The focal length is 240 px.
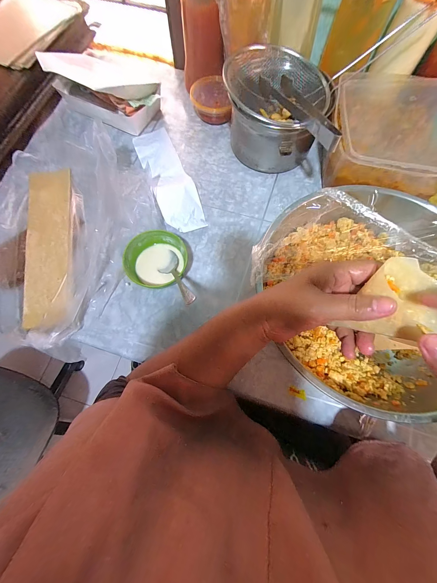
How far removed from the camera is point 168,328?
0.358 meters

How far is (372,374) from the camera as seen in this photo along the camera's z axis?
0.320 metres

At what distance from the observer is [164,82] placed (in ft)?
1.729

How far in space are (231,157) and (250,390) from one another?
42.6cm

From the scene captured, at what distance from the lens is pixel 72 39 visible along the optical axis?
0.458 metres

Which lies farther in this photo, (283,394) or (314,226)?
(314,226)

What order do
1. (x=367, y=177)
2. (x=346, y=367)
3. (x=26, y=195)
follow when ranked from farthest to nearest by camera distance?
(x=26, y=195) → (x=367, y=177) → (x=346, y=367)

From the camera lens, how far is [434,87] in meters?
0.385

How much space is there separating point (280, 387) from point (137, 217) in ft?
1.169

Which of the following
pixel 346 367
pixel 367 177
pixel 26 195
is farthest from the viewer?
pixel 26 195

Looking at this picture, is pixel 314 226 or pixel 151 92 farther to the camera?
pixel 151 92

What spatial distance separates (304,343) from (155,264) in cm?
24.9

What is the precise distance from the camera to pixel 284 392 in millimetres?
337

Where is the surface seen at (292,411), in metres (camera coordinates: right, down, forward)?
(0.103, 0.167, 0.329)

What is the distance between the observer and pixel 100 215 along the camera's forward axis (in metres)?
0.384

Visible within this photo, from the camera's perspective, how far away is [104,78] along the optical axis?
17.16 inches

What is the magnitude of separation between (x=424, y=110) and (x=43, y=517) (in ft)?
2.226

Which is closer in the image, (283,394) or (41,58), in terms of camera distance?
(283,394)

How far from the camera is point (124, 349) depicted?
352mm

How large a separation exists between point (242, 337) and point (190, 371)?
0.071 m

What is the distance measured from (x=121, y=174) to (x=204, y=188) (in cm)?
14.4

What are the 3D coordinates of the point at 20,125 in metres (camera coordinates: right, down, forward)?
(-0.359, -0.300, 0.428)

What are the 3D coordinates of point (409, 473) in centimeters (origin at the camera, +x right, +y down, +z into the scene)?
(17.0, 16.1, 20.9)
